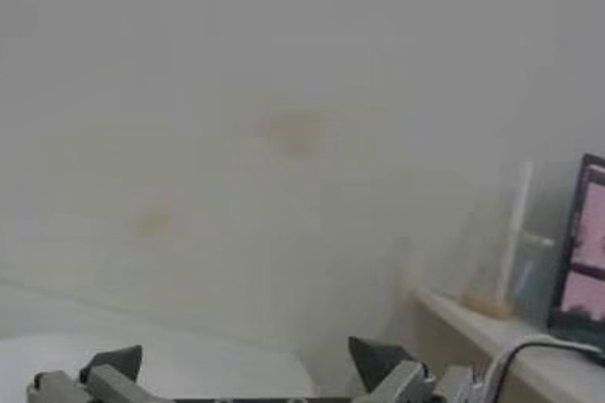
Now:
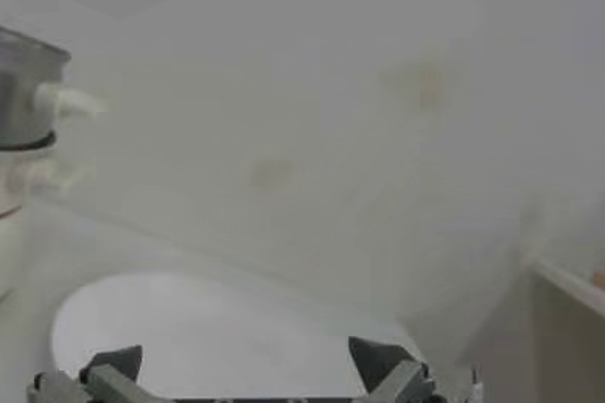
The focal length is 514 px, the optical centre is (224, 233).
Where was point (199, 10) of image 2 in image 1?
[77, 70]
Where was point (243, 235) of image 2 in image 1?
[137, 285]
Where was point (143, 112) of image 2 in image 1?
[27, 170]
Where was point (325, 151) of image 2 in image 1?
[210, 198]
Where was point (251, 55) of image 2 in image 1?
[130, 111]
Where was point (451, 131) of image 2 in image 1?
[325, 173]
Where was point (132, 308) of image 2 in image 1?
[11, 374]
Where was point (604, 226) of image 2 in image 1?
[467, 251]
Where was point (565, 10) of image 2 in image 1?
[410, 62]
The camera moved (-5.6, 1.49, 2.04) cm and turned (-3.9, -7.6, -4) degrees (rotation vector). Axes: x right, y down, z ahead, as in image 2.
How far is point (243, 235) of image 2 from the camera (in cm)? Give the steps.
In image 1: (137, 285)
Lens distortion: small
With the camera's turn undone = (137, 285) rotated by (3.9, 7.6, 4) degrees = (204, 246)
Parallax in x = 204 − 243 = -39 px
Pixels from centre = 204 − 224 = -20 px
Depth = (focal length × move right − pixels from centre × move ahead) ÷ parallax = (514 × (-5.6) − (-20) × 2.04) ÷ (-39) = (-2878.4 − (-40.8)) ÷ (-39) = -2837.6 ÷ (-39) = 72.8 cm
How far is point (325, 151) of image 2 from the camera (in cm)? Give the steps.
In image 1: (210, 198)
Lens distortion: small
With the camera's turn undone = (210, 198) rotated by (3.9, 7.6, 4) degrees = (282, 164)
Parallax in x = 282 − 325 = -43 px
Pixels from centre = 282 − 224 = 58 px
Depth = (focal length × move right − pixels from centre × move ahead) ÷ parallax = (514 × (-5.6) − 58 × 2.04) ÷ (-43) = (-2878.4 − 118.32) ÷ (-43) = -2996.72 ÷ (-43) = 69.7 cm
